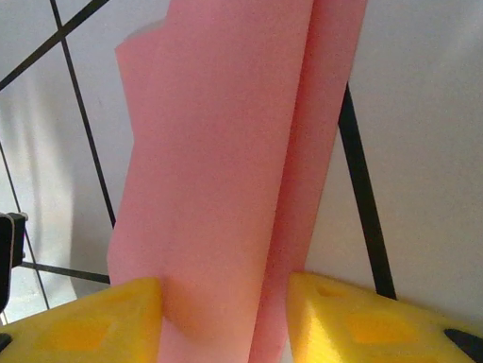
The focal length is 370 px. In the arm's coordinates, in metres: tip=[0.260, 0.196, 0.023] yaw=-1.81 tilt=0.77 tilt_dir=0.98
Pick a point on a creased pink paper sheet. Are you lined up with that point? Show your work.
Creased pink paper sheet: at (193, 227)
Going straight down, the gripper lands at: (222, 295)
Error right in the picture ≈ -0.006 m
Error up in the picture ≈ 0.018 m
Picture right, in the arm's axes = (cos(yaw), sin(yaw)) = (cos(-1.81), sin(-1.81)) = (-0.237, -0.972)
Picture up, in the arm's axes = (-sin(yaw), cos(yaw)) = (0.972, -0.237)
Move = error right × picture right + error up × picture up = -0.006 × (-0.237, -0.972) + 0.018 × (0.972, -0.237) = (0.019, 0.002) m
Goal = tip + move = (0.260, 0.196) + (0.019, 0.002) = (0.279, 0.198) m
Distance to move = √(0.019² + 0.002²) = 0.019 m
Lined up (within 0.02 m)? 0.019 < 0.02, so yes
